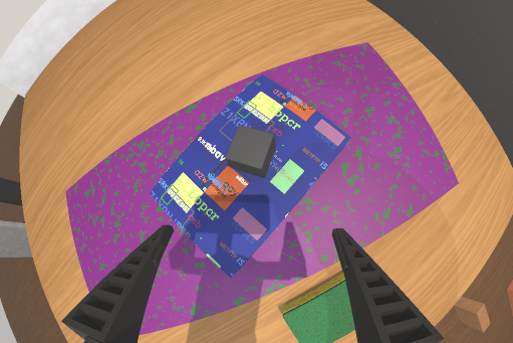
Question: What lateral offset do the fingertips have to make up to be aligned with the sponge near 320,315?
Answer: 0.062 m right

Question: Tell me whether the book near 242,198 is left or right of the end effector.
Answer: left

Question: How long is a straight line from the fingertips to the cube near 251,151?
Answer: 0.096 m

